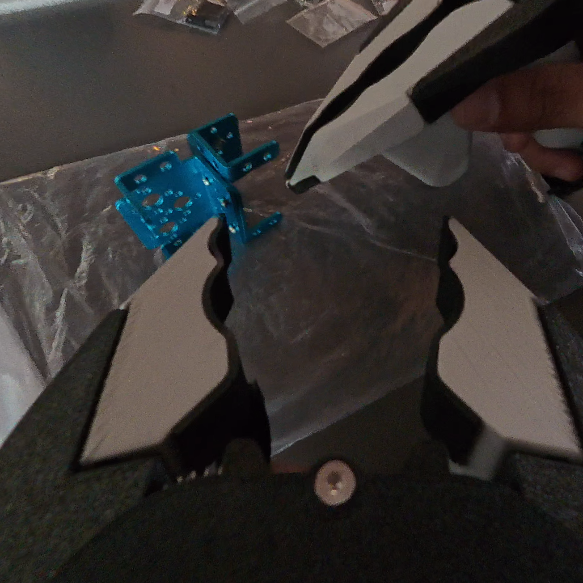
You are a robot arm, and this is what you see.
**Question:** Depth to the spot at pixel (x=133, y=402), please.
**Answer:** 7 centimeters

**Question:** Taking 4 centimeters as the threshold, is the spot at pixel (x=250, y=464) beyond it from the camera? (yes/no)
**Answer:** yes

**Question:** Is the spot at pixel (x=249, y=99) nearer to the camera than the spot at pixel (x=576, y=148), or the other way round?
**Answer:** the spot at pixel (x=576, y=148)

